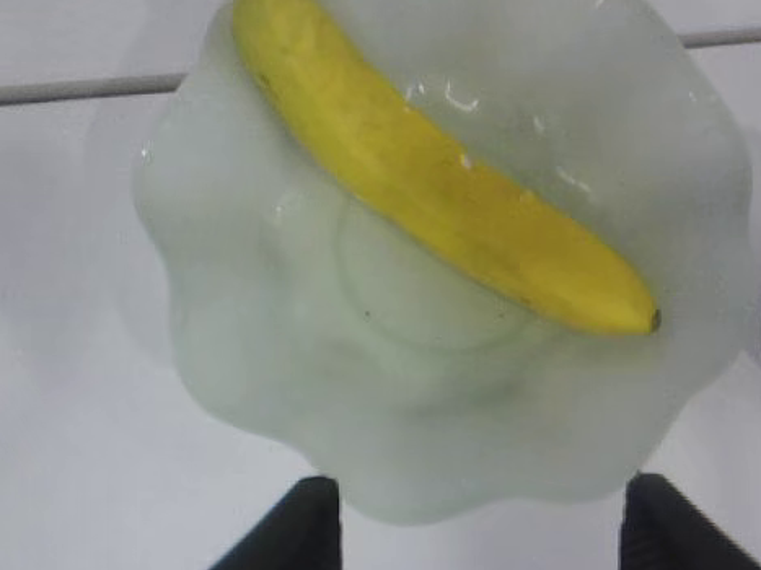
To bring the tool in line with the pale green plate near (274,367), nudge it left.
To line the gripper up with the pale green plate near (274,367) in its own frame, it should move 7.7 cm left and 5.2 cm down.
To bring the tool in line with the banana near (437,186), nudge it left.
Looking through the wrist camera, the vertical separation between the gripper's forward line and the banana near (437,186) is 1.3 cm up.
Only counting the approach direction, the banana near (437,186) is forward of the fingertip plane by 19.5 cm.
